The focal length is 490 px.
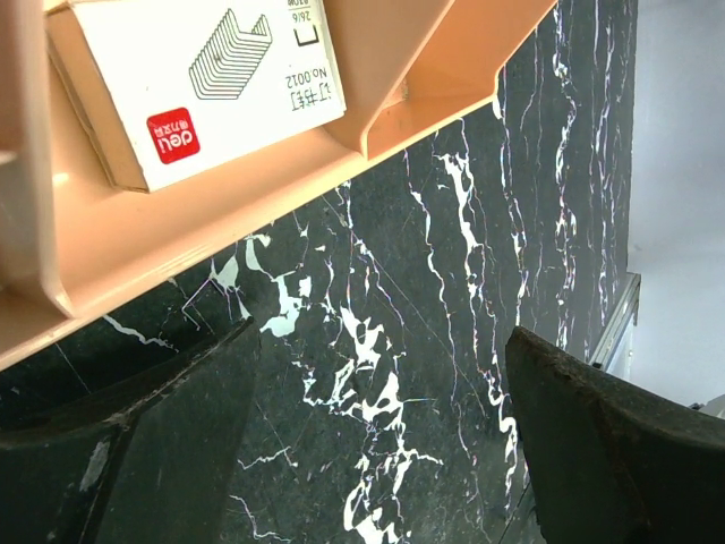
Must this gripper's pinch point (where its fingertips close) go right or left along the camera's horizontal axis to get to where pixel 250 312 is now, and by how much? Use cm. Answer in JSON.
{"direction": "left", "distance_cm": 4.2}

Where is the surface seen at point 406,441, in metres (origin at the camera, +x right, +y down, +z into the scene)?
(0.023, 0.088, 0.253)

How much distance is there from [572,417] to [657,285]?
0.700 meters

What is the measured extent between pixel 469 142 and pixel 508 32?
9.0cm

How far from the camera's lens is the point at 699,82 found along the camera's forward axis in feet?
1.690

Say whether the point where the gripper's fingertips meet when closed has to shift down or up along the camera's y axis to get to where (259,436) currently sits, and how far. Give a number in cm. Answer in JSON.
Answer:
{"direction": "down", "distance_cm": 3.8}

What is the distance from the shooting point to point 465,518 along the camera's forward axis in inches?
12.97

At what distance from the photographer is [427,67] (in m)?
0.193

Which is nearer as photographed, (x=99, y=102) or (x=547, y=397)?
(x=99, y=102)

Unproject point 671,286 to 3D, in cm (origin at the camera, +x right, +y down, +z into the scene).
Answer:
(43.7, 2.0, 66.7)

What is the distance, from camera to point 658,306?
695mm

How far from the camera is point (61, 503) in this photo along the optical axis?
6.3 centimetres

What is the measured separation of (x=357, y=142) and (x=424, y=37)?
32mm

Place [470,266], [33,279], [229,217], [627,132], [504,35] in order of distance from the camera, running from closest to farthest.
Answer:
[33,279] → [229,217] → [504,35] → [470,266] → [627,132]

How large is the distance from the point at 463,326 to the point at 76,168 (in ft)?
0.754

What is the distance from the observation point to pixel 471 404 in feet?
1.019

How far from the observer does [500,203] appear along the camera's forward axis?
299 mm

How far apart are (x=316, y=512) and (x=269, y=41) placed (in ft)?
0.591

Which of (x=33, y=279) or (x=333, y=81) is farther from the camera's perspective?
(x=333, y=81)

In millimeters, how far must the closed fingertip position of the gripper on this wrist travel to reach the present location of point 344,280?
51

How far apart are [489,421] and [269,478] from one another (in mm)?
203

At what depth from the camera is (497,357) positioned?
1.086 feet

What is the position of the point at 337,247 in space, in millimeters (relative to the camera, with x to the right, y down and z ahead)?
(-9, -9, 189)

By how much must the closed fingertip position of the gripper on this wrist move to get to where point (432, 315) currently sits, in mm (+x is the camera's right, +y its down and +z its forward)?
(31, 2, 104)

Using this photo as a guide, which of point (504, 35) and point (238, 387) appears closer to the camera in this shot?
point (238, 387)

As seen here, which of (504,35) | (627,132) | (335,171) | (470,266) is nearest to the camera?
(335,171)

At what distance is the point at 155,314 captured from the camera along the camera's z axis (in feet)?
0.448
